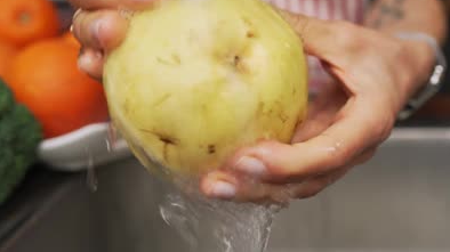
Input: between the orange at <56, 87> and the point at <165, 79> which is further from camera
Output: The orange at <56, 87>
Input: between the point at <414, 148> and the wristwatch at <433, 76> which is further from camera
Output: The point at <414, 148>
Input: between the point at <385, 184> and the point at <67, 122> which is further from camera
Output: The point at <385, 184>
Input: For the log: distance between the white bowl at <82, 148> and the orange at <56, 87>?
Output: 4.9 centimetres
